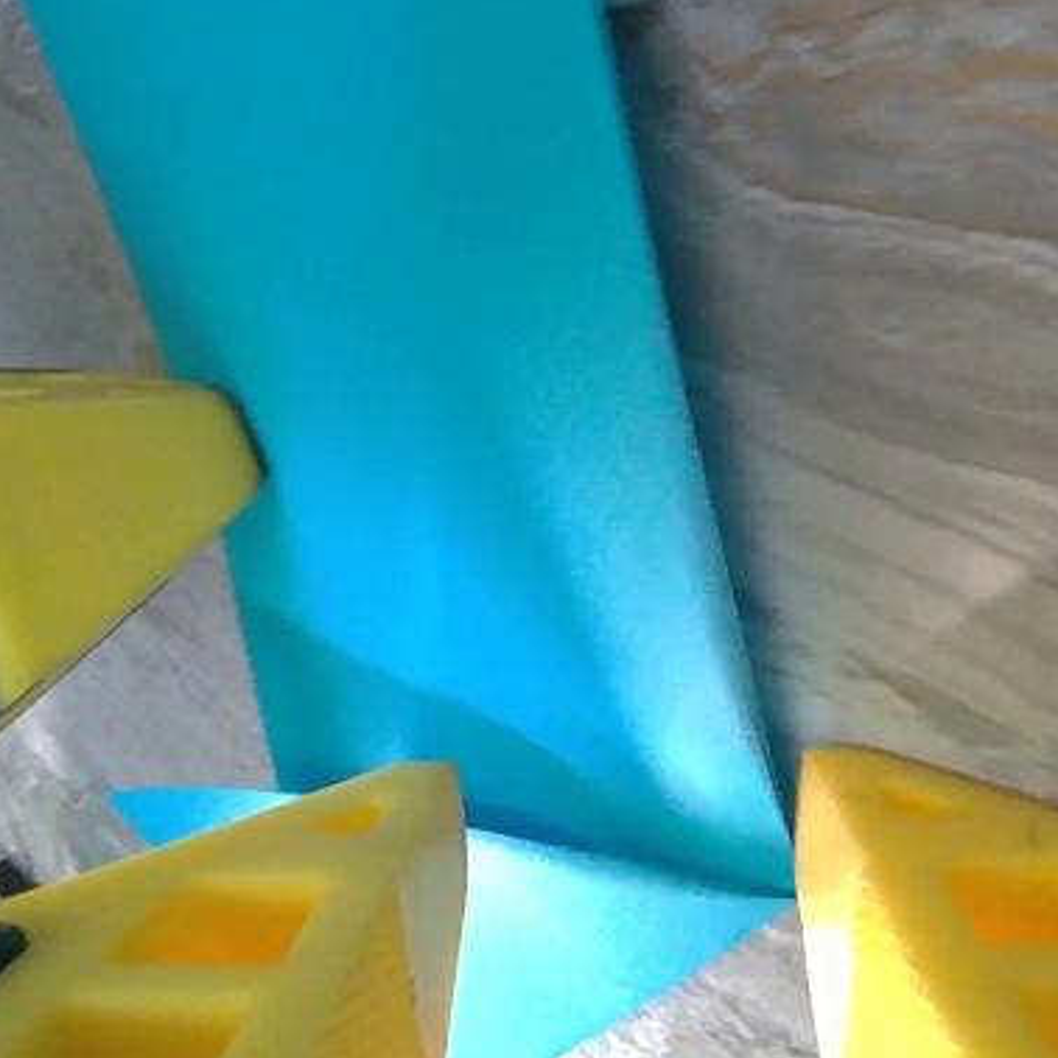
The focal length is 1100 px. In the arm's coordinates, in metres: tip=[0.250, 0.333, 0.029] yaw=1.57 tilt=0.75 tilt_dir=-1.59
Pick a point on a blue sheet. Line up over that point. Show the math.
Blue sheet: pixel (320, 29)
Spot straight below the gripper: (709, 741)
Error right in the picture ~ -0.044 m
Error up in the picture ~ 0.061 m
Picture right, in the arm's axes = (cos(yaw), sin(yaw)) = (cos(1.57), sin(1.57)) = (0.001, 1.000)
Picture up, in the arm's axes = (-sin(yaw), cos(yaw)) = (-1.000, 0.001)
Move = error right * picture right + error up * picture up = -0.044 * (0.001, 1.000) + 0.061 * (-1.000, 0.001) = (-0.061, -0.044) m
New position = tip + move = (0.250, 0.333) + (-0.061, -0.044) = (0.189, 0.289) m
Distance to move = sqrt((-0.061)**2 + (-0.044)**2) = 0.075 m
Already lined up (within 0.02 m)? 0.075 >= 0.02, so no
